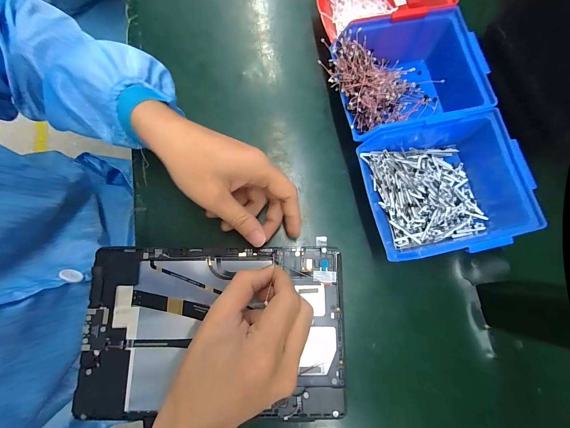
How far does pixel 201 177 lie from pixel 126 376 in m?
0.195

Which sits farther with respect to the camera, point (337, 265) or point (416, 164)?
point (416, 164)

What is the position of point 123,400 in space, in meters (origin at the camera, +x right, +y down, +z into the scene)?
(-0.145, 0.168, 0.237)

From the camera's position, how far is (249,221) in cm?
23.9

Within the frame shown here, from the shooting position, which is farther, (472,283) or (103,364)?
(472,283)

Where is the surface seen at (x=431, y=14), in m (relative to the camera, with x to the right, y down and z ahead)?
(0.153, -0.208, 0.274)

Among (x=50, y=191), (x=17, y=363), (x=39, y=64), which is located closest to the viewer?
(x=17, y=363)

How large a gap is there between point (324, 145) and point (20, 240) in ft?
1.047

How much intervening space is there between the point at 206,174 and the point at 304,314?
0.136m

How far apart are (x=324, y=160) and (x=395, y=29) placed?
0.159 m

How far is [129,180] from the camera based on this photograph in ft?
1.449

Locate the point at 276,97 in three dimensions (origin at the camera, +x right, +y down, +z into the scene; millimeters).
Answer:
(-10, -145, 328)

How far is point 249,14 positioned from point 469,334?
0.465 m

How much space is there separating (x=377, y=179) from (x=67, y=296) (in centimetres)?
33.7

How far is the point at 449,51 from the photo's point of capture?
31.7cm

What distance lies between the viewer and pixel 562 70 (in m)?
0.250

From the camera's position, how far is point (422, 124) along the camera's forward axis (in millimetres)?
248

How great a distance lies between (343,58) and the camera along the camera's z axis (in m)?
0.273

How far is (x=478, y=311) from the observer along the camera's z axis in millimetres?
275

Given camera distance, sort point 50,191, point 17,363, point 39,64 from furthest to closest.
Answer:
1. point 50,191
2. point 39,64
3. point 17,363

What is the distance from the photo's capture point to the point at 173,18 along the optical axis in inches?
14.07

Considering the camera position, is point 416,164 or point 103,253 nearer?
point 103,253

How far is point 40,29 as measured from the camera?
24.3cm
